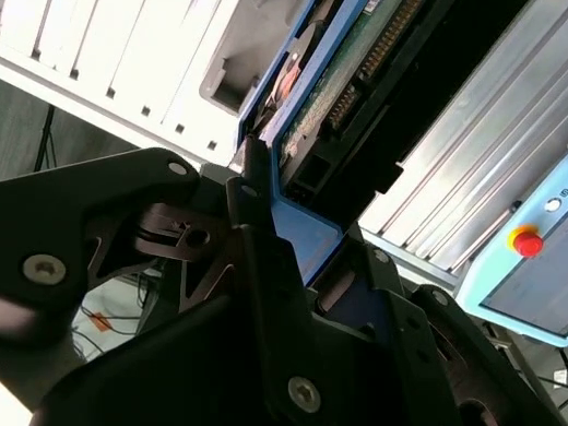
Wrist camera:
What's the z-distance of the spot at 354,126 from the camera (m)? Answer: 0.125
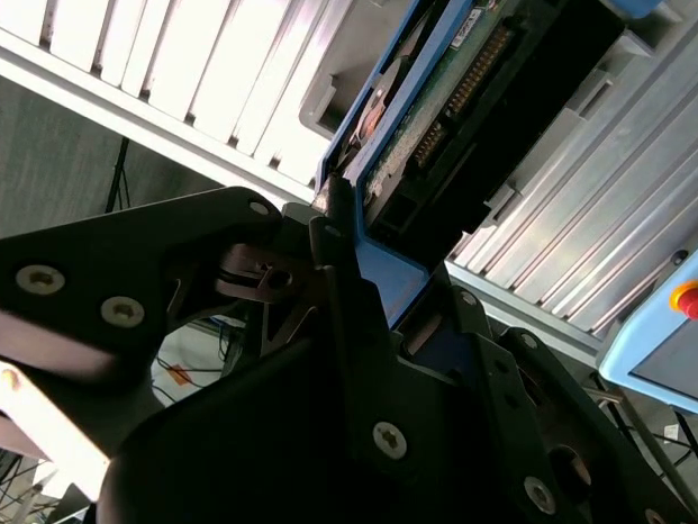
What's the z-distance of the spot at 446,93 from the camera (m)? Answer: 0.121
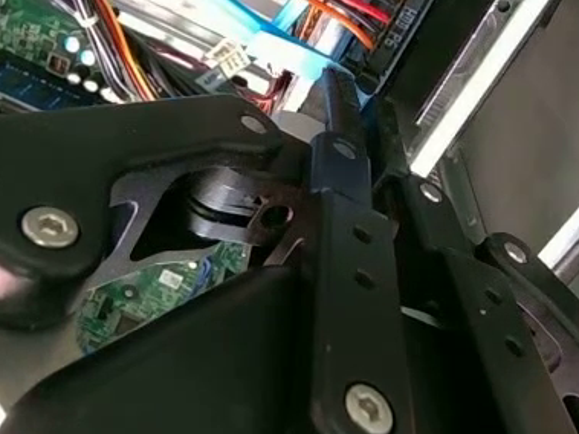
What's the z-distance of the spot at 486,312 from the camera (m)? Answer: 0.090
